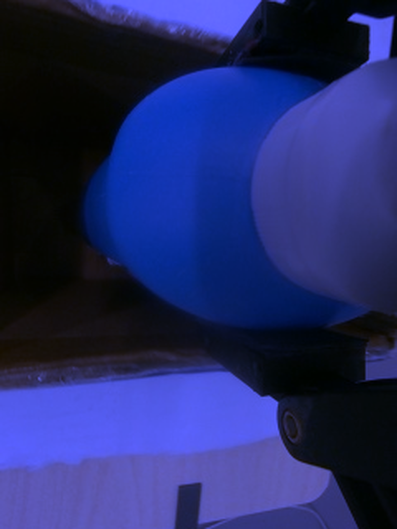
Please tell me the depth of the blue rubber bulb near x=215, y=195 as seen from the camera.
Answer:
Approx. 67 millimeters.
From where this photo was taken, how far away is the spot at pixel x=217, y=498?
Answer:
Approx. 319 millimeters.
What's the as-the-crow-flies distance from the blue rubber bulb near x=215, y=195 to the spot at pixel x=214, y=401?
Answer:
Approx. 259 millimeters.
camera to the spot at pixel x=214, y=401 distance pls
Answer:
Approx. 294 millimeters.
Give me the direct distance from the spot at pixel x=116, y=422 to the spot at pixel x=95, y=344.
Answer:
Approx. 185 millimeters.
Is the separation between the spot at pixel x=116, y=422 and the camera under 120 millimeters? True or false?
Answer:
False.
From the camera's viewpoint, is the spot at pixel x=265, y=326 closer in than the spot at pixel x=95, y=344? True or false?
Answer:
True.
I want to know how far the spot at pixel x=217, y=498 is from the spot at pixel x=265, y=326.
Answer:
Approx. 308 millimeters.
